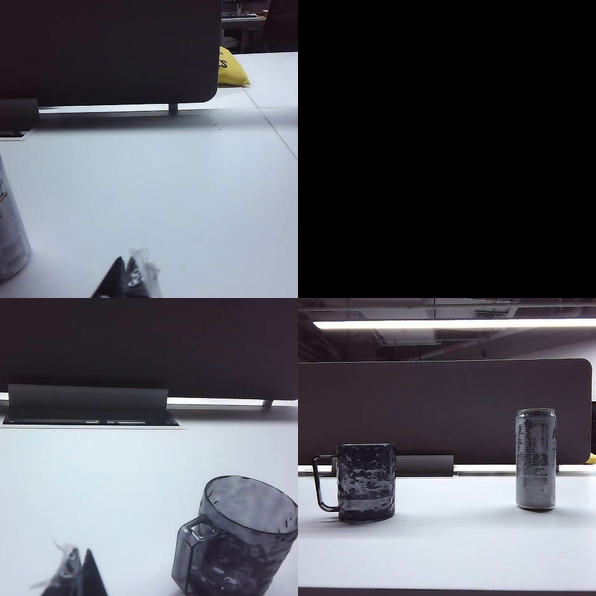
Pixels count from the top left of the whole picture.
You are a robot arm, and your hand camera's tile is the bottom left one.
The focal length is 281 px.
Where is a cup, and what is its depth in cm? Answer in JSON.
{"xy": [239, 537], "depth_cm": 21.2}
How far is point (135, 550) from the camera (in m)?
0.301
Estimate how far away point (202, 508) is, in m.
0.241
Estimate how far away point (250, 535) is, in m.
0.207
